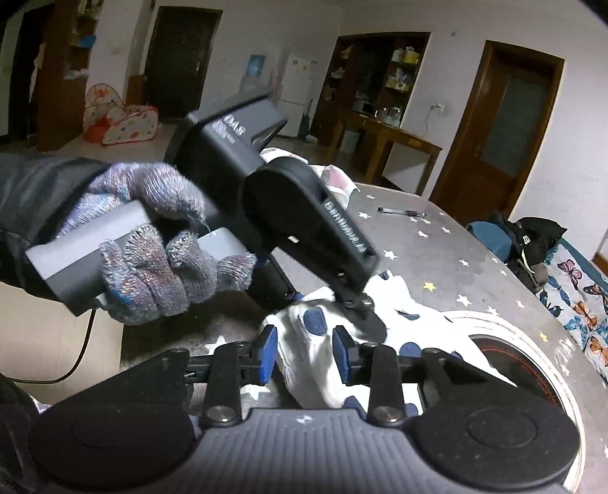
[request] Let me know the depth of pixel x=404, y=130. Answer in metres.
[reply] 2.317 metres.
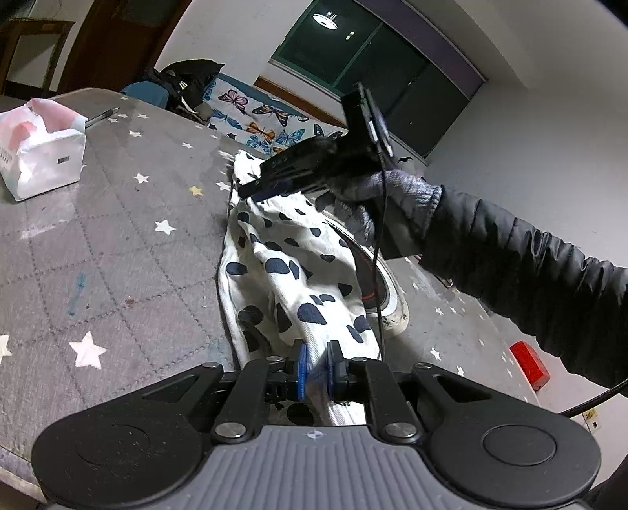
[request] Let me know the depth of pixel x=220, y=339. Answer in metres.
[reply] 0.218 metres.
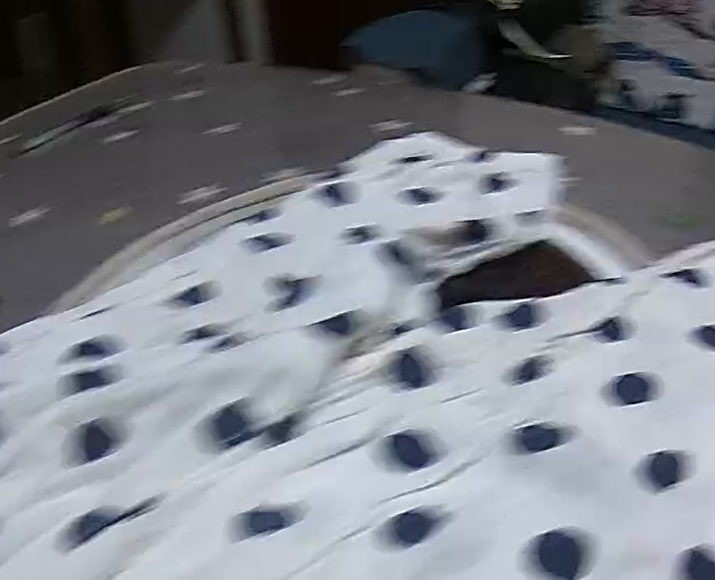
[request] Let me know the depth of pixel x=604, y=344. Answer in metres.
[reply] 0.320 metres.
